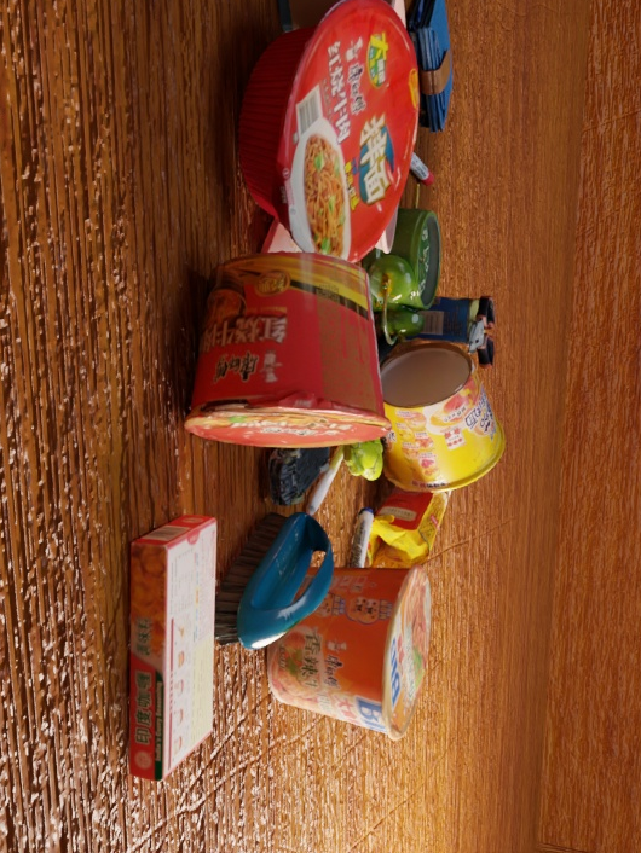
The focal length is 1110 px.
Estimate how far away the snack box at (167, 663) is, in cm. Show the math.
Edge pixels: (173, 519), (168, 773)
Actual size ≈ 16.6 cm
Size in pixels = √((173 − 168)² + (773 − 519)²) = 254 px
Depth = focal length × actual size / size in pixels = 1110 × 16.6 / 254 = 72.5 cm
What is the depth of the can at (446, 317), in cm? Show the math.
Edge pixels: (418, 313), (493, 313)
Actual size ≈ 8.6 cm
Size in pixels = 493 − 418 = 75 px
Depth = focal length × actual size / size in pixels = 1110 × 8.6 / 75 = 127.3 cm
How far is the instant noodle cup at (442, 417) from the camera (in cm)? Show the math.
Edge pixels: (442, 343), (442, 491)
Actual size ≈ 15.8 cm
Size in pixels = 491 − 343 = 148 px
Depth = focal length × actual size / size in pixels = 1110 × 15.8 / 148 = 118.5 cm
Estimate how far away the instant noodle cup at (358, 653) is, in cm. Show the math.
Edge pixels: (390, 568), (390, 739)
Actual size ≈ 15.0 cm
Size in pixels = 739 − 568 = 171 px
Depth = focal length × actual size / size in pixels = 1110 × 15.0 / 171 = 97.4 cm
